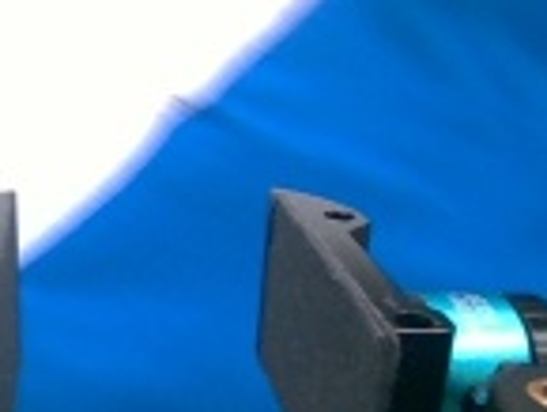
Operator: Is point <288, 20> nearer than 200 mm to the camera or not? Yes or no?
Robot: no
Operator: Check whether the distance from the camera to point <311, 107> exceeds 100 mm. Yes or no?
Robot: yes
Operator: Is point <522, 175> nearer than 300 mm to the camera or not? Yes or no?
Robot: yes
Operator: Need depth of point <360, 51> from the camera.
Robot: About 231 mm from the camera.
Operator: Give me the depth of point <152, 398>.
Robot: 142 mm or so.
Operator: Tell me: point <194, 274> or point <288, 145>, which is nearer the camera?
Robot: Should be point <194, 274>.
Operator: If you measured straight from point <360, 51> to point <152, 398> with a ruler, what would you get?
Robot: It comes to 123 mm.
